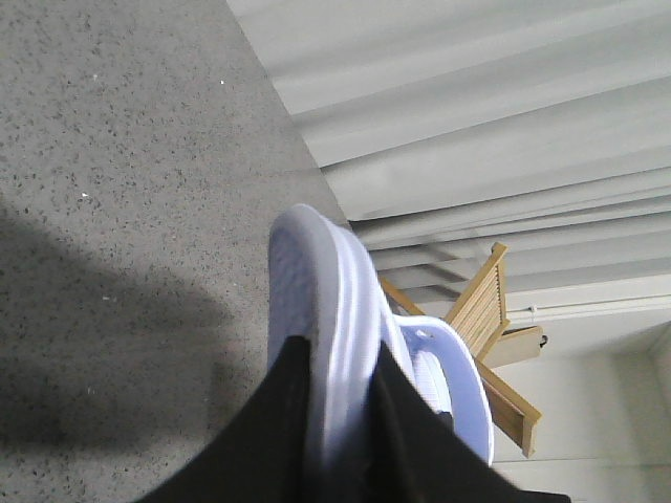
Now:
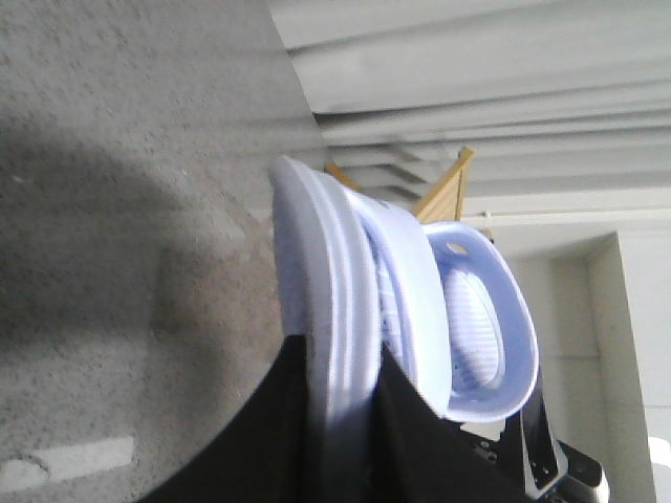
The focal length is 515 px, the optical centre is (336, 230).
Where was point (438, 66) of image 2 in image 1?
[459, 170]
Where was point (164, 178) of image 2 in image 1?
[218, 290]
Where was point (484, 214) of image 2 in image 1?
[531, 308]
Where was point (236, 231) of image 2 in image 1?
hidden
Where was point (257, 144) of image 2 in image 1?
hidden
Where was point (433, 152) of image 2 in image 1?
[468, 249]
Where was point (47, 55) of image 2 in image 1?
[128, 197]
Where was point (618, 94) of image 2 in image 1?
[638, 180]
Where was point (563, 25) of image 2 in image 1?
[570, 124]
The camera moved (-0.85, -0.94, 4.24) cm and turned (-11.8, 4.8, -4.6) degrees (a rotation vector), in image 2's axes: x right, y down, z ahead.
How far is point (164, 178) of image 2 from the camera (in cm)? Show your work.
Same point in image 1: (218, 290)
Lens distortion: small
Corrected for the turn = (218, 290) rotated by (11.8, -4.8, 4.6) degrees = (171, 172)
Disparity in x = 171 − 164 = 7 px, too small to triangulate
Estimated depth ≈ 38.0 cm
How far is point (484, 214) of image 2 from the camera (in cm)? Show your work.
Same point in image 1: (531, 308)
Lens distortion: small
Corrected for the turn = (531, 308) rotated by (11.8, -4.8, 4.6) degrees = (479, 214)
Disparity in x = 479 − 484 = -5 px, too small to triangulate
Estimated depth ≈ 137.1 cm
